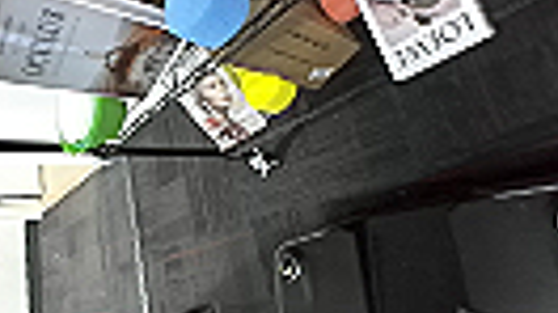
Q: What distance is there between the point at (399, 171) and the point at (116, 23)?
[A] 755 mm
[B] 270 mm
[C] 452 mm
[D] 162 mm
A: [A] 755 mm
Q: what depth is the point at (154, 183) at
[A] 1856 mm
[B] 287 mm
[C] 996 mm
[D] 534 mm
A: [A] 1856 mm
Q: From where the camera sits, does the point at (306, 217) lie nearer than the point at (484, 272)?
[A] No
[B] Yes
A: [A] No
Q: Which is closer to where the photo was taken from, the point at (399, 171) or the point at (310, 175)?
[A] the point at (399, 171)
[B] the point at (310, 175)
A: [A] the point at (399, 171)
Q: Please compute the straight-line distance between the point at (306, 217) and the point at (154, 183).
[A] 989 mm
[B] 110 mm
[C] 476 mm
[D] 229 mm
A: [A] 989 mm
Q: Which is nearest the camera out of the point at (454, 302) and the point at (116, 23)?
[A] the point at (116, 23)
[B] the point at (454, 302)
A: [A] the point at (116, 23)
